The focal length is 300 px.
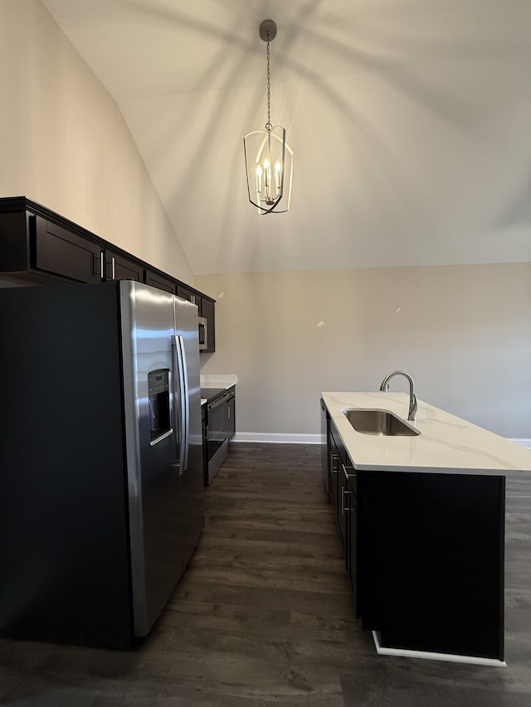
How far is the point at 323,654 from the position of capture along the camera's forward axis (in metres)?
1.43

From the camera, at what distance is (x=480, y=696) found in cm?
124

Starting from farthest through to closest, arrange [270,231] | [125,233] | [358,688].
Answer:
[270,231], [125,233], [358,688]

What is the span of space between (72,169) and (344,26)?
2293mm

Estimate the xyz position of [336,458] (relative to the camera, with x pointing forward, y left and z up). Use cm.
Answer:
(221, -52, -77)

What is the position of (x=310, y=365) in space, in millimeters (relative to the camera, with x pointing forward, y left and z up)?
(4641, -689, -190)

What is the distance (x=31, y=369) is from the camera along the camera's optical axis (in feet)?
4.76

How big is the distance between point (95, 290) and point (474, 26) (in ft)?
10.7

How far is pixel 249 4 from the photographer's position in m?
2.11

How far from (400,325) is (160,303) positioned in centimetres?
385

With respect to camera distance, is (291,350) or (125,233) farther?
(291,350)

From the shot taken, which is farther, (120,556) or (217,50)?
(217,50)

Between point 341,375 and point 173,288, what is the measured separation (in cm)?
272

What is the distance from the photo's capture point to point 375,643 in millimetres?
1468

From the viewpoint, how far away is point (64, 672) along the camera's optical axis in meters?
1.36

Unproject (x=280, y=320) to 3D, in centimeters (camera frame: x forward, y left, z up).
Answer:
(467, -24, 51)

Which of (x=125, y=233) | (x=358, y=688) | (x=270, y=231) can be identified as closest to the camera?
(x=358, y=688)

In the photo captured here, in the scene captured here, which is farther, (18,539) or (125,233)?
(125,233)

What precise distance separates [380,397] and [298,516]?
137 centimetres

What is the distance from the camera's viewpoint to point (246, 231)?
13.3ft

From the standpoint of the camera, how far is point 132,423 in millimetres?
1398

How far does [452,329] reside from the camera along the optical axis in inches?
173

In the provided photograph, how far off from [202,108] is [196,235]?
1493 mm
